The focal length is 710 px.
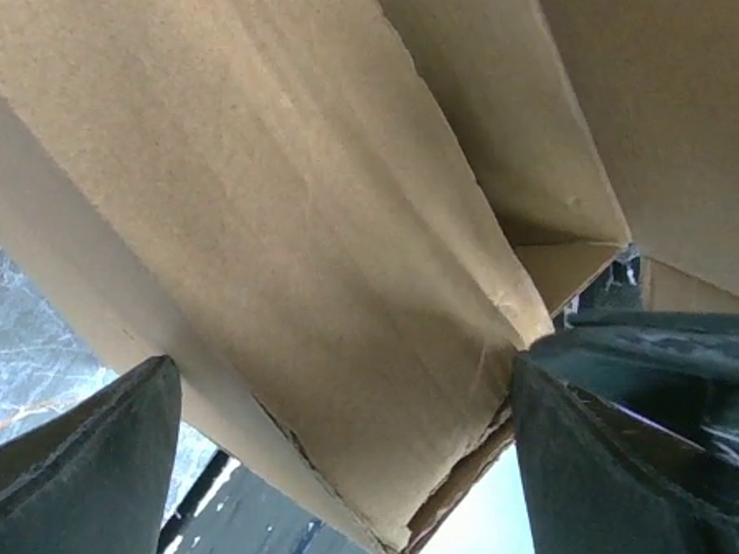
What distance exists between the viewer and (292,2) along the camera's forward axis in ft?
0.337

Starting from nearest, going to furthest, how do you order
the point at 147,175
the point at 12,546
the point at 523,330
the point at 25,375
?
the point at 12,546 < the point at 147,175 < the point at 523,330 < the point at 25,375

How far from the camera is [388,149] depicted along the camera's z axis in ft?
0.385

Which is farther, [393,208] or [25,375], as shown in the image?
[25,375]

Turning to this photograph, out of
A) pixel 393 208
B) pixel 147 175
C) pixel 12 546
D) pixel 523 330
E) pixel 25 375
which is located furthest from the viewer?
pixel 25 375

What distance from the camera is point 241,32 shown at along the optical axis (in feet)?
0.325

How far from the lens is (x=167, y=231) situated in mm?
97

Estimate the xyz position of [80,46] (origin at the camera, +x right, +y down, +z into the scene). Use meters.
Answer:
(-0.036, -0.028, 0.087)

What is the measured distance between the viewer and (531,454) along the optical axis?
0.131 metres

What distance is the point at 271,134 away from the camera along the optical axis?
0.104 m

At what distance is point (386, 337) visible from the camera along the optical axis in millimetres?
124

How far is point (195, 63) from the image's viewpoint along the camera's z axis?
3.77 inches

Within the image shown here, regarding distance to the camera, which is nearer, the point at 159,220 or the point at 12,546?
the point at 12,546

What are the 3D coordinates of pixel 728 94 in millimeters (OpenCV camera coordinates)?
(57, -29, 115)

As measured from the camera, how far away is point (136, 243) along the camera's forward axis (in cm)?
9.5

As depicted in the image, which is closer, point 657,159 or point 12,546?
point 12,546

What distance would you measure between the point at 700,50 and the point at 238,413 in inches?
3.78

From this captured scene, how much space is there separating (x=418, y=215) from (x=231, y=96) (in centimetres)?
3.9

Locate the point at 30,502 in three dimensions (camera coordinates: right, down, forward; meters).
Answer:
(-0.038, 0.025, 0.078)

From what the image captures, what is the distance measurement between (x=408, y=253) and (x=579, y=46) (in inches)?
1.83

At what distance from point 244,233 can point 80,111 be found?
0.092 feet

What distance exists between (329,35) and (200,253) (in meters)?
0.038

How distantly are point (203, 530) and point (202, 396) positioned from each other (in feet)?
0.648
